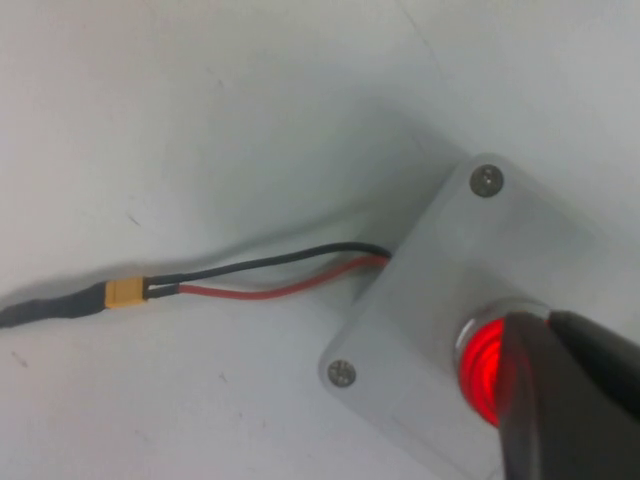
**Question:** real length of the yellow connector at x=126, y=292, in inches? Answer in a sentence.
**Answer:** The span of the yellow connector at x=126, y=292 along its longest direction is 0.6 inches.

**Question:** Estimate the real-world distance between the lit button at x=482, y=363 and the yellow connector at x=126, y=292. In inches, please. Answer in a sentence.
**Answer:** The segment joining the lit button at x=482, y=363 and the yellow connector at x=126, y=292 has a length of 5.6 inches.

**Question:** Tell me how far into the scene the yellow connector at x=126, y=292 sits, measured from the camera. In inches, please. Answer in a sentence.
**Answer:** The camera sees the yellow connector at x=126, y=292 at a depth of 8.8 inches.

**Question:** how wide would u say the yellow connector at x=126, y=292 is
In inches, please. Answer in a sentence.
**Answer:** The yellow connector at x=126, y=292 is approximately 0.4 inches in width.

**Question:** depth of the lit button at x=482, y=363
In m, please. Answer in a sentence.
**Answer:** The range from the camera to the lit button at x=482, y=363 is 0.127 meters.

